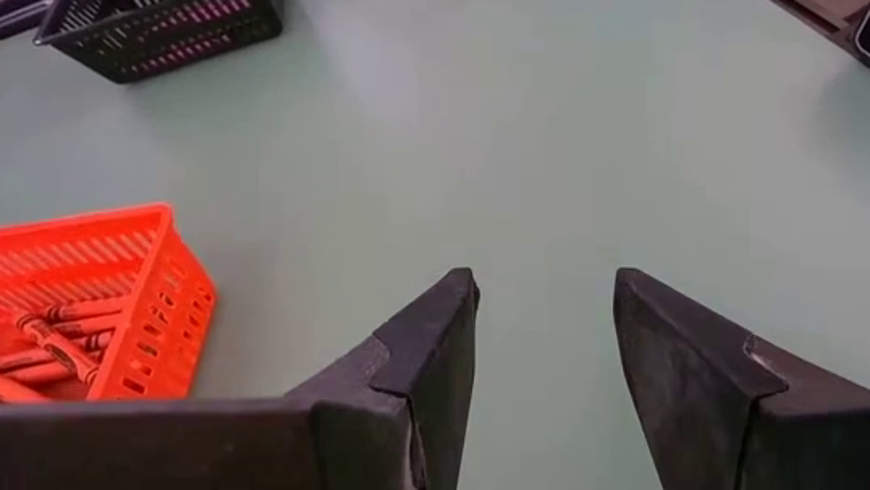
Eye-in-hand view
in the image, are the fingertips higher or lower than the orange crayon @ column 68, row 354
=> Higher.
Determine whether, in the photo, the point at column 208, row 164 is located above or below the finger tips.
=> Above.
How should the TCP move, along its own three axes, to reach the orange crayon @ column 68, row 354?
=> Left 0.200 meters; down 0.086 meters; forward 0.095 meters.
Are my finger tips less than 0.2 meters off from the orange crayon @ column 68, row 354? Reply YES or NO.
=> NO.
